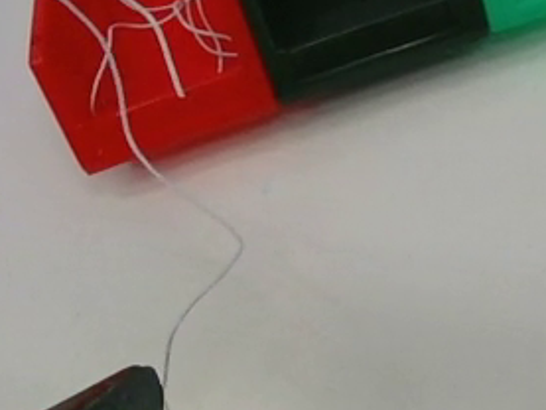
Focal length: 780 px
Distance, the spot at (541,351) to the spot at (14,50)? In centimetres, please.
44.0 cm
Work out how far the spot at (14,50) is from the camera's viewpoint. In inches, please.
23.7 in
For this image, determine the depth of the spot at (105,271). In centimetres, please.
45.7 cm
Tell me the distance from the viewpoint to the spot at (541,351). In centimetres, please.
33.4 cm
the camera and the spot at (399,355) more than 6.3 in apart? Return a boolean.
True
